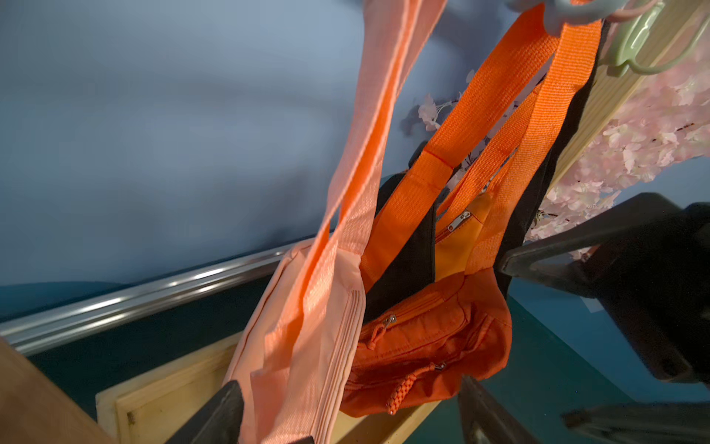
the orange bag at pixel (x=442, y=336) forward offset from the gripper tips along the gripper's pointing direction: 15 cm
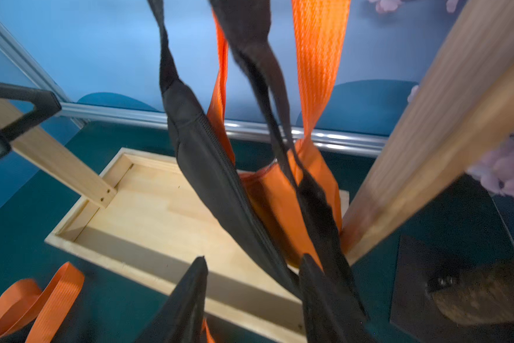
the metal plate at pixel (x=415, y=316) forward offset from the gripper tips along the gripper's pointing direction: 11 cm
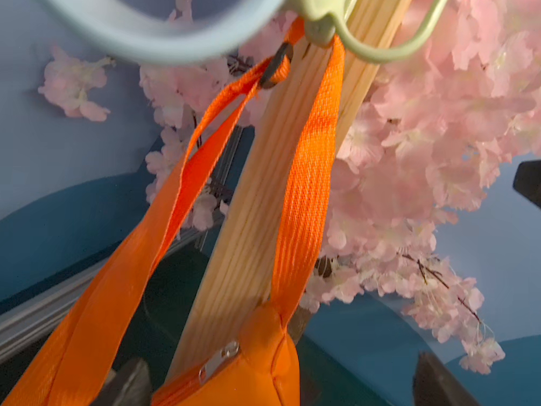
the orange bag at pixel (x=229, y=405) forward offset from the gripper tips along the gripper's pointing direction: 8 cm
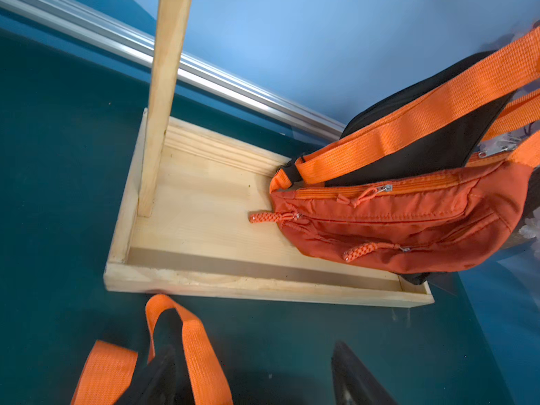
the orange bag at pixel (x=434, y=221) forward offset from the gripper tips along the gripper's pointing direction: 18 cm
